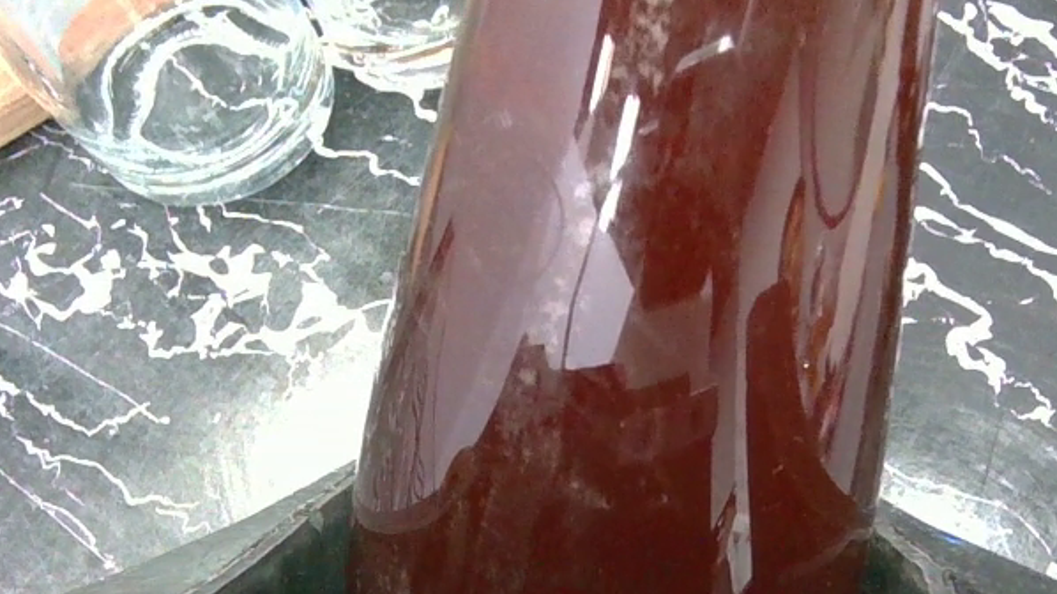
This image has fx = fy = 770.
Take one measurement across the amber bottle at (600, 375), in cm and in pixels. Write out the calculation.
True size ~ 6.1 cm
Endpoints: (388, 351), (883, 408)
Apparent size = sqrt((883 - 388)**2 + (408 - 351)**2) = 498 px
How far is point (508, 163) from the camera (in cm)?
8.0
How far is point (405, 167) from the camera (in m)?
0.284
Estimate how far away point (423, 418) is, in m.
0.089
